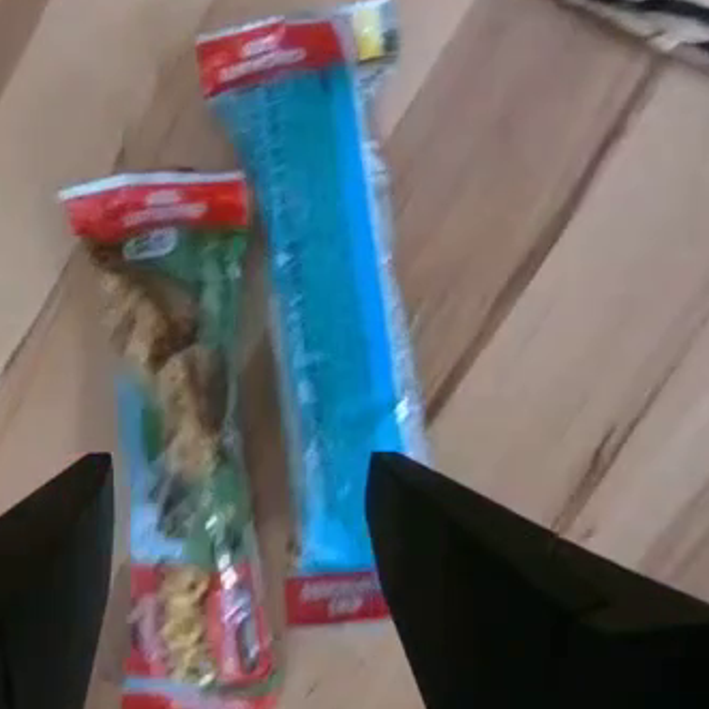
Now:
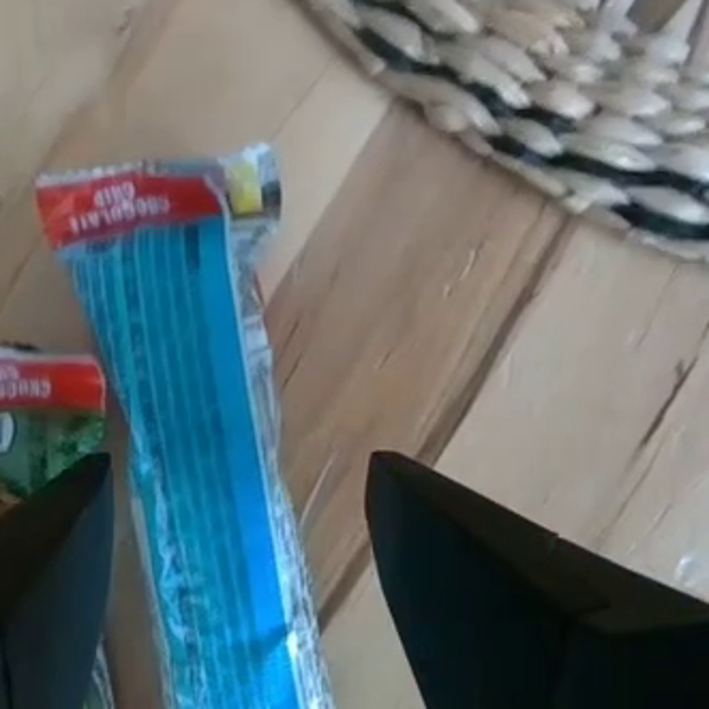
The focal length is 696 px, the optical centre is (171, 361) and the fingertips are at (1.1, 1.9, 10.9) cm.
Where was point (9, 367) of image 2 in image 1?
[171, 192]
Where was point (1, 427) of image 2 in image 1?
[165, 236]
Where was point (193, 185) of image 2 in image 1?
[325, 31]
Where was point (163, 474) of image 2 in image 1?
[297, 268]
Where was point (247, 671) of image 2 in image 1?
[363, 436]
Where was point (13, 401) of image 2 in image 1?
[173, 221]
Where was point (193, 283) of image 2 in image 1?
[324, 115]
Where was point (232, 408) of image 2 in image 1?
[355, 216]
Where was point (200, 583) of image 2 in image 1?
[326, 359]
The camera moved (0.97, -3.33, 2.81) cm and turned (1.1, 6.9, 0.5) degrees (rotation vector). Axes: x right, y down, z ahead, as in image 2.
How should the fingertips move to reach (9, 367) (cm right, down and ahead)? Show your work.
In image 1: (171, 192)
Lens distortion: small
With the camera's turn undone = (171, 192) rotated by (-1.1, -6.9, -0.5) degrees = (86, 205)
Disparity in y = 205 - 367 = -162 px
Pixels from centre = 205 - 361 = -156 px
Depth = (focal length * move down - pixels from centre * move ahead) / disparity = (696 * (-3.33) - (-156) * 2.81) / (-162) = (-2317.68 - (-438.36)) / (-162) = -1879.32 / (-162) = 11.6 cm
Right of the camera = (x - centre x) * depth / focal length = (9 - 171) * 11.6 / 696 = -2.7 cm
Down from the camera = (y - centre y) * depth / focal length = (367 - 361) * 11.6 / 696 = 0.1 cm
From the fingertips = (right, down, depth) - fingertips = (-2.7, 0.1, 11.6) - (1.1, 1.9, 10.9) = (-3.8, -1.8, 0.7) cm
Is that point where the fingertips would close? maybe
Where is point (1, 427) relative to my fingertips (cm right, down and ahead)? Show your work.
In image 1: (165, 236)
Lens distortion: small
With the camera's turn undone = (165, 236) rotated by (-1.1, -6.9, -0.5) degrees = (80, 249)
Disparity in y = 249 - 427 = -178 px
Pixels from centre = 249 - 361 = -112 px
Depth = (focal length * move down - pixels from centre * move ahead) / disparity = (696 * (-3.33) - (-112) * 2.81) / (-178) = (-2317.68 - (-314.72)) / (-178) = -2002.96 / (-178) = 11.3 cm
Right of the camera = (x - centre x) * depth / focal length = (1 - 171) * 11.3 / 696 = -2.8 cm
Down from the camera = (y - centre y) * depth / focal length = (427 - 361) * 11.3 / 696 = 1.1 cm
From the fingertips = (right, down, depth) - fingertips = (-2.8, 1.1, 11.3) - (1.1, 1.9, 10.9) = (-3.9, -0.8, 0.4) cm
Is that point where the fingertips would close? maybe
